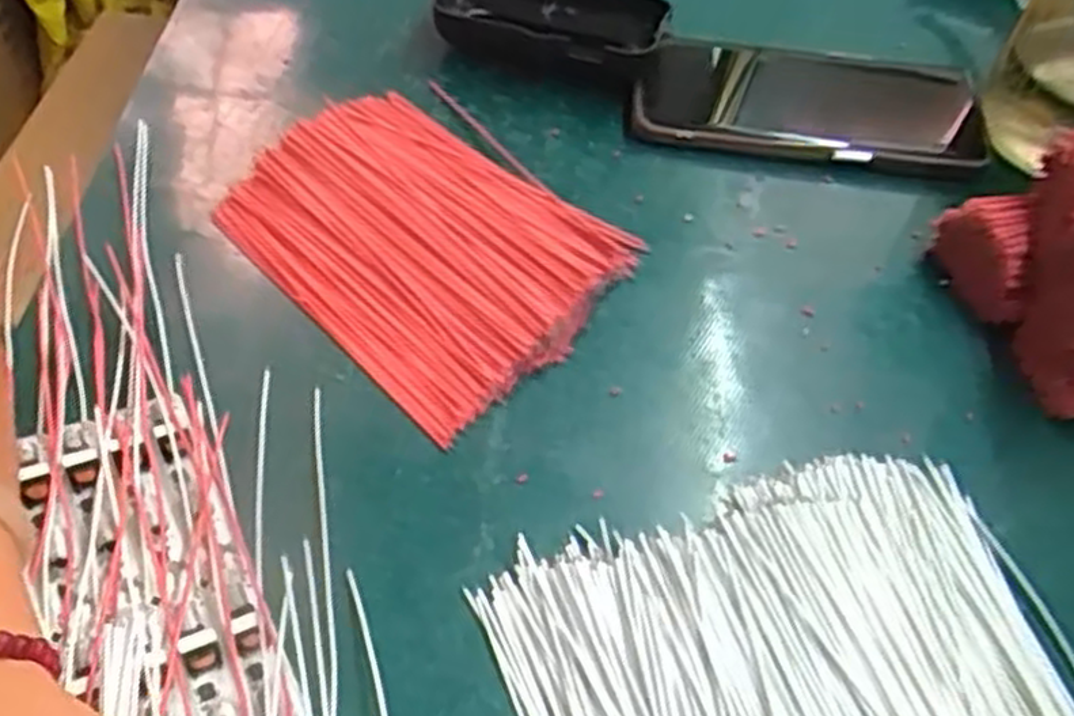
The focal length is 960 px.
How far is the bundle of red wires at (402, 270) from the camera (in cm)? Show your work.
Edges: (308, 118), (557, 361)
Physical span ≈ 14.0 cm
Apparent span = sqrt((557 - 308)^2 + (361 - 118)^2) = 348 px
Distance from the camera = focal length * physical span / apparent span = 960 * 14.0 / 348 = 38.6 cm
